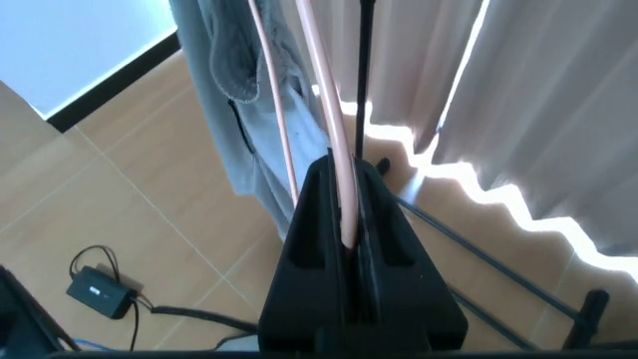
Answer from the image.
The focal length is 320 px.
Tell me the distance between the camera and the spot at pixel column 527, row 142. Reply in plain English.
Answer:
86.3 cm or so.
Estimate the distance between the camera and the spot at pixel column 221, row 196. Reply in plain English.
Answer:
The camera is 119.3 cm from the spot at pixel column 221, row 196.
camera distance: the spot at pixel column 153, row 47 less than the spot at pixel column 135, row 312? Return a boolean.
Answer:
False
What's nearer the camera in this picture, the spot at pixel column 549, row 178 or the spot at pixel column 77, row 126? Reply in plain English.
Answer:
That's the spot at pixel column 549, row 178.
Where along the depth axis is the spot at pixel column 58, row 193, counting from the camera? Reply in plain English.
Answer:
Close to 129.4 cm.
